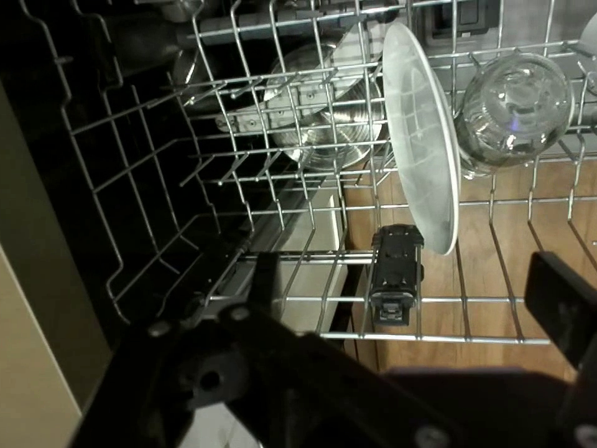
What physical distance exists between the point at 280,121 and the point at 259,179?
0.07m

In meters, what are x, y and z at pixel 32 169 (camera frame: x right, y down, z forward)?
(-0.154, -0.032, 0.274)

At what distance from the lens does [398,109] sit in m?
0.45

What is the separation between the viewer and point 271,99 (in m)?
0.53

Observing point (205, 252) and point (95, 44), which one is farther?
point (205, 252)

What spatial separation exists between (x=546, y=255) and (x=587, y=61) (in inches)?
12.46

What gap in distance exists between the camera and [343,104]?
1.598ft

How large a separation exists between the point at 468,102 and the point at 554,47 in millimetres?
144

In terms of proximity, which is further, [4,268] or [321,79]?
[321,79]

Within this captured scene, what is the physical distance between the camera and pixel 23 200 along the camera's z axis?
10.51 inches

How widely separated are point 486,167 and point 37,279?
12.80 inches

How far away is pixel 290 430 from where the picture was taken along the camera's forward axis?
0.332 feet

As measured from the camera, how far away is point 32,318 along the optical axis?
10.75 inches

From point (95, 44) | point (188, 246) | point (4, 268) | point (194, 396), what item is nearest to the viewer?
point (194, 396)

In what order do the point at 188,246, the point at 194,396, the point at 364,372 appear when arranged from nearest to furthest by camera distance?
the point at 364,372, the point at 194,396, the point at 188,246

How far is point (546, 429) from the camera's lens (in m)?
0.08

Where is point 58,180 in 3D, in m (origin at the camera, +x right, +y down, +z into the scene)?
(-0.204, -0.037, 0.401)

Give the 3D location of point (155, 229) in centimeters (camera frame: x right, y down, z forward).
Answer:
(-16.1, 0.6, 52.6)

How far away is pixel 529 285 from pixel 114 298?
0.40 m

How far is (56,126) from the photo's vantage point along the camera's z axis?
1.303ft

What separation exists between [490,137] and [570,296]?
0.719 feet

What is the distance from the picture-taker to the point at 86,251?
0.43 metres

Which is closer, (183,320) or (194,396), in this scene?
(194,396)
